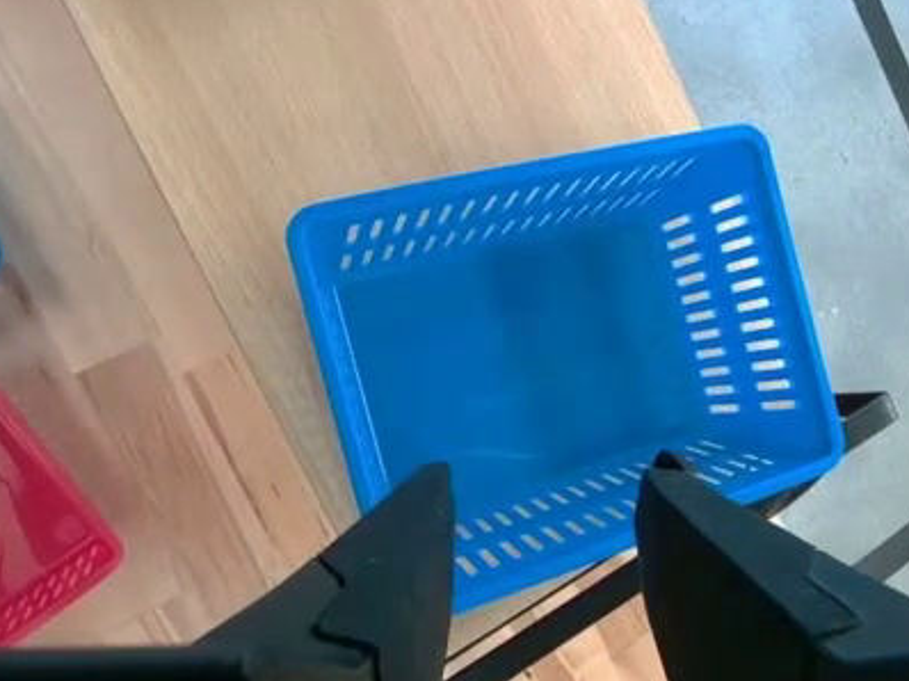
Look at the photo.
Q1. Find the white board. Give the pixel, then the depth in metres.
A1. This photo doesn't show any white board.

